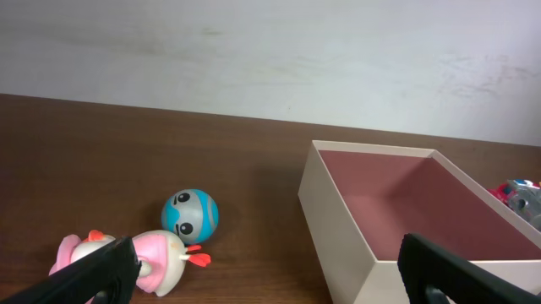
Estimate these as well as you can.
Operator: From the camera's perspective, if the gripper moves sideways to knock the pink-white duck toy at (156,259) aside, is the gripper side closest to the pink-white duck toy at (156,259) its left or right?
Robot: left
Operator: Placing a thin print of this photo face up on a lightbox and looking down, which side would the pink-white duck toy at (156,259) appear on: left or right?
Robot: left
